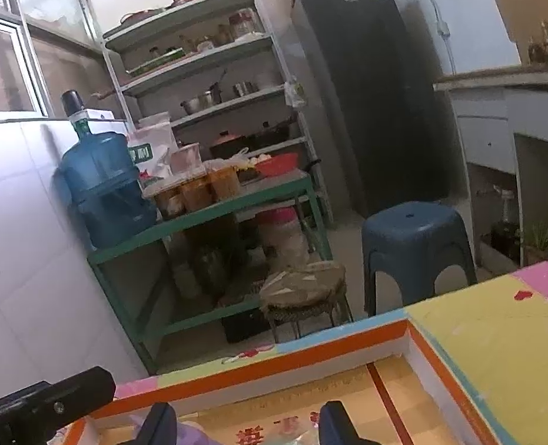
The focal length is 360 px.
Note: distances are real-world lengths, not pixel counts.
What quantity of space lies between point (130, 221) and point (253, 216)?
0.872 meters

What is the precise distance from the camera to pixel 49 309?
85.3cm

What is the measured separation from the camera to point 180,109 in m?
2.354

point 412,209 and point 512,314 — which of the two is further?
point 412,209

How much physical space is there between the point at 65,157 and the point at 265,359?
3.893ft

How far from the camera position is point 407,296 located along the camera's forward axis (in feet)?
3.129

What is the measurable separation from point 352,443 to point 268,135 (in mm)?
2281

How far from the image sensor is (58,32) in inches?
62.17

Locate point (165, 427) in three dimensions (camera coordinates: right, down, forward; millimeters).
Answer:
(-32, 60, 91)

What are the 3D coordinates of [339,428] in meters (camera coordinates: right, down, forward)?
(0.020, 0.057, 0.089)

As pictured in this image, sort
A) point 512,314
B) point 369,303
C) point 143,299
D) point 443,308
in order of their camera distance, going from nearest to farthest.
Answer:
point 512,314 < point 443,308 < point 369,303 < point 143,299

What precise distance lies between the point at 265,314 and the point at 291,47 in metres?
2.022

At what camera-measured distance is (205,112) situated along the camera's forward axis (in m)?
2.171

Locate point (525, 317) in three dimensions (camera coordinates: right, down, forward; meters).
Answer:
(0.228, 0.068, 0.260)

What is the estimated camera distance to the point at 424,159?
2.112 meters

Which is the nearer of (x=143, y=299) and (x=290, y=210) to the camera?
(x=143, y=299)

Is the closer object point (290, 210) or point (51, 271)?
point (51, 271)

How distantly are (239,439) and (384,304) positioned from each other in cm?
108.4

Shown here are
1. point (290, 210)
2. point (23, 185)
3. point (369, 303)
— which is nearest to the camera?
point (23, 185)

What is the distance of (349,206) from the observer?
2.589m

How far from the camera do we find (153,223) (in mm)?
1251

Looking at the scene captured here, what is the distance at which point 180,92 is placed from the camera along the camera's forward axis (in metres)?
2.346

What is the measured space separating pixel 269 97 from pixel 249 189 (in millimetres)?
1327
